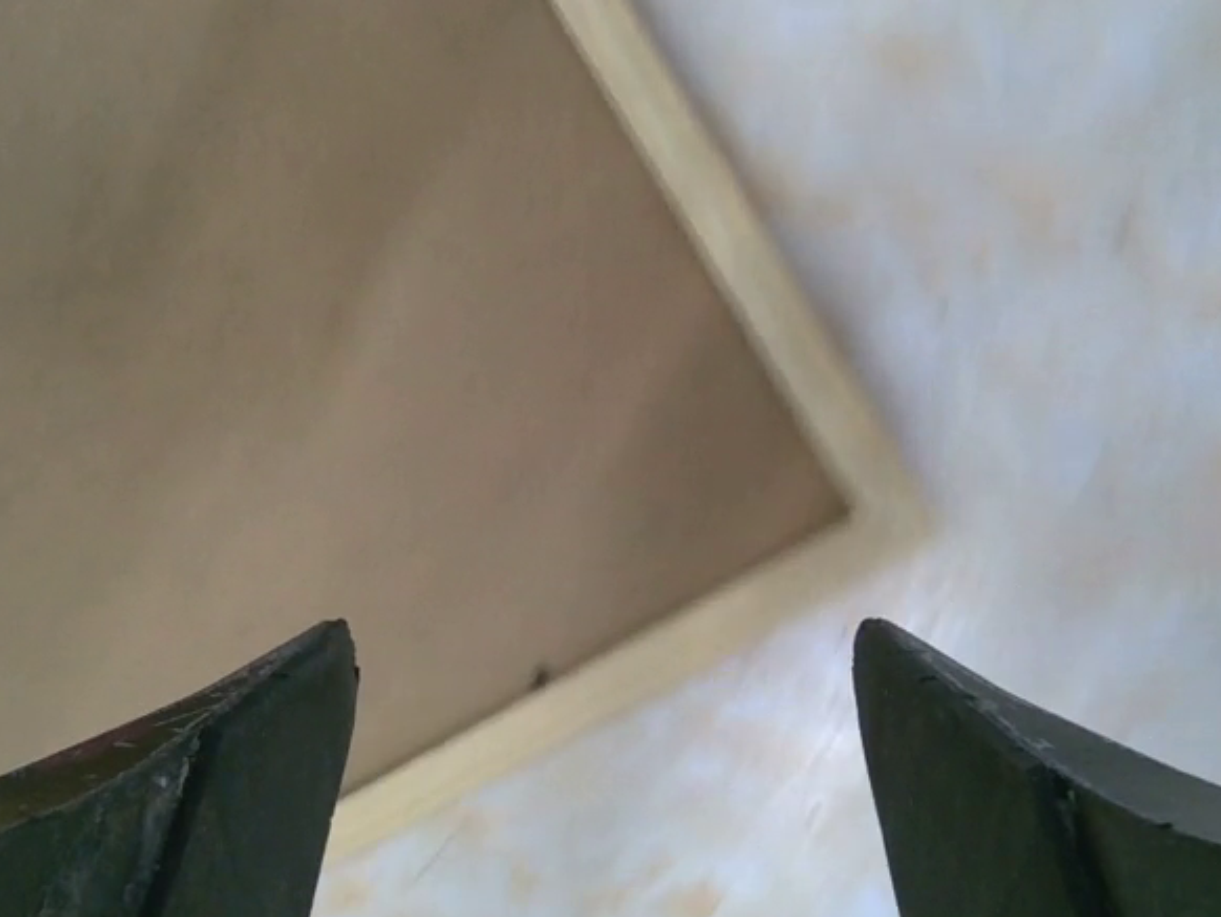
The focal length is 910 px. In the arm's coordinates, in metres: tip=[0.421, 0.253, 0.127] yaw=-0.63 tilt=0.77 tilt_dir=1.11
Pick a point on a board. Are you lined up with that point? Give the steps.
Board: pixel (242, 267)
Going straight down, the gripper lands at: (673, 539)
Offset right in the picture ≈ -0.123 m
Offset up in the picture ≈ 0.076 m
Picture right, in the arm's axes = (cos(yaw), sin(yaw)) = (cos(-0.63), sin(-0.63)) = (0.808, -0.589)
Picture up, in the arm's axes = (-sin(yaw), cos(yaw)) = (0.589, 0.808)
Move = offset right * picture right + offset up * picture up = -0.123 * (0.808, -0.589) + 0.076 * (0.589, 0.808) = (-0.055, 0.134) m
Goal = tip + move = (0.421, 0.253) + (-0.055, 0.134) = (0.366, 0.387) m
Distance to move = sqrt((-0.055)^2 + 0.134^2) = 0.145 m
Lined up (within 0.02 m)? 0.145 >= 0.02, so no
